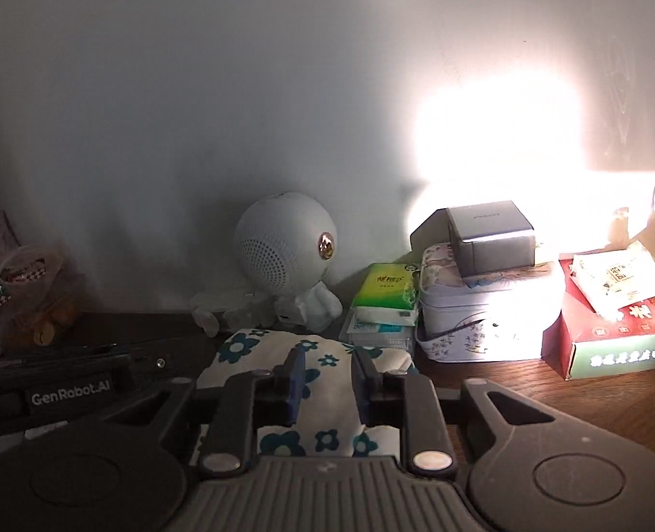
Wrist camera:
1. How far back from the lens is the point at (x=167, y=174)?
roughly 13.1 inches
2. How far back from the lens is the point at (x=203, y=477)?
roughly 2.0 inches
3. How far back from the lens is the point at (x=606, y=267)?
roughly 8.5 inches
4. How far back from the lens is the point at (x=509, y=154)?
roughly 9.2 inches
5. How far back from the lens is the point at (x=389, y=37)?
roughly 8.6 inches
